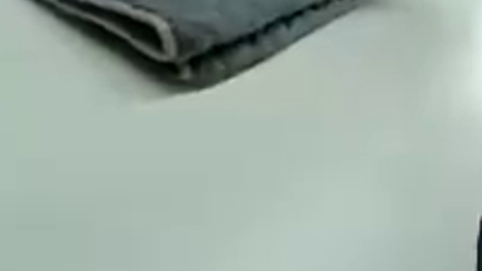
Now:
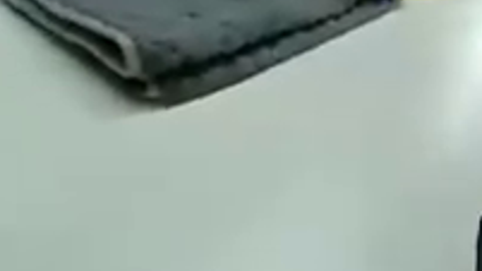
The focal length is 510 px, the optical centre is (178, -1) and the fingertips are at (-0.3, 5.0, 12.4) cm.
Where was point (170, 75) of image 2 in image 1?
[202, 58]
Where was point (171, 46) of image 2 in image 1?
[208, 29]
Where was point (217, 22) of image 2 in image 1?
[245, 4]
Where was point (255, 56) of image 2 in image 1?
[274, 36]
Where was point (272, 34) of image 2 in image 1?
[289, 14]
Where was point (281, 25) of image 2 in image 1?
[299, 5]
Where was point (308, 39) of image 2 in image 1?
[318, 17]
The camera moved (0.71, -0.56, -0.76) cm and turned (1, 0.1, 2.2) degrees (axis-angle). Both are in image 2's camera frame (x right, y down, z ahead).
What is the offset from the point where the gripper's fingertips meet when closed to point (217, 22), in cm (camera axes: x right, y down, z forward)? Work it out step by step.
Match in image 1: (245, 4)
Lens distortion: too large to triangulate
Depth by eye ≈ 27.5 cm
Right of the camera = (x − centre x) × depth / focal length = (217 − 178) × 27.5 / 510 = 2.1 cm
Down from the camera = (y − centre y) × depth / focal length = (22 − (-1)) × 27.5 / 510 = 1.2 cm
Offset = (right, down, depth) − fingertips = (2.1, 1.2, 27.5) − (-0.3, 5.0, 12.4) = (2.4, -3.8, 15.1) cm
Between the fingers? no
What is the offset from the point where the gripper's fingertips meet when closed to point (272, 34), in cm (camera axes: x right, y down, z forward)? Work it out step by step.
Match in image 1: (289, 14)
Lens distortion: too large to triangulate
Depth by eye ≈ 30.2 cm
Right of the camera = (x − centre x) × depth / focal length = (272 − 178) × 30.2 / 510 = 5.6 cm
Down from the camera = (y − centre y) × depth / focal length = (34 − (-1)) × 30.2 / 510 = 2.1 cm
Offset = (right, down, depth) − fingertips = (5.6, 2.1, 30.2) − (-0.3, 5.0, 12.4) = (5.9, -2.9, 17.8) cm
Between the fingers? no
